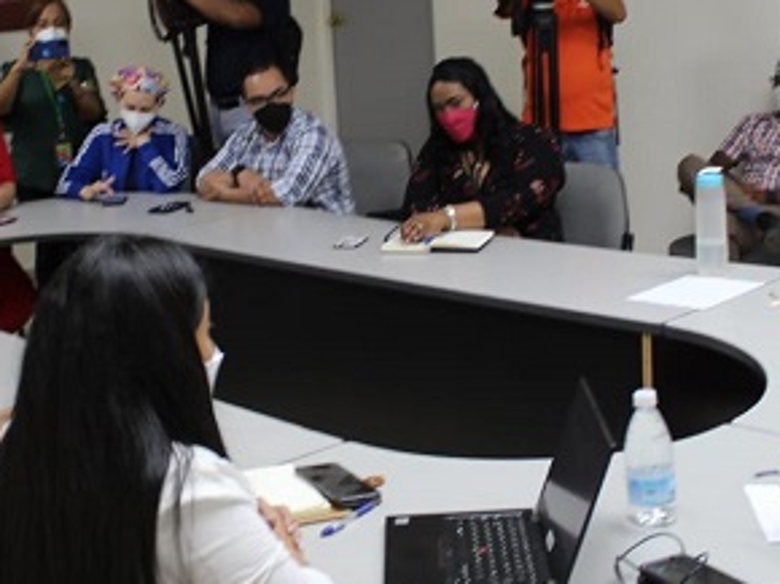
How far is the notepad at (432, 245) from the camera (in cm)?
369.7
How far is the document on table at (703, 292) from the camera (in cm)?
305.9
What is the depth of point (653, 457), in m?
1.92
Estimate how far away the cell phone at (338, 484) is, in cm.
205.1
